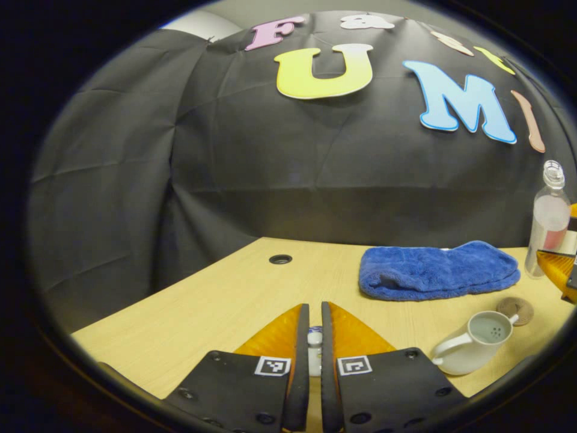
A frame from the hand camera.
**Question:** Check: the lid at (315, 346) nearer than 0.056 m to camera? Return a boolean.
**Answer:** False

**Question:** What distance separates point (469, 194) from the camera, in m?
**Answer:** The camera is 0.353 m from point (469, 194).

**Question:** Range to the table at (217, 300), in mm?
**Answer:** Close to 316 mm.

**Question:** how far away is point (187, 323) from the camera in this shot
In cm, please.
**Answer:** Estimated at 24.0 cm.

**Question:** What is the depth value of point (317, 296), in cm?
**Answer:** Somewhere near 31.8 cm.

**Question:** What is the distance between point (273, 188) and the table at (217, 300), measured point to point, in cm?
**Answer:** ~41.5 cm

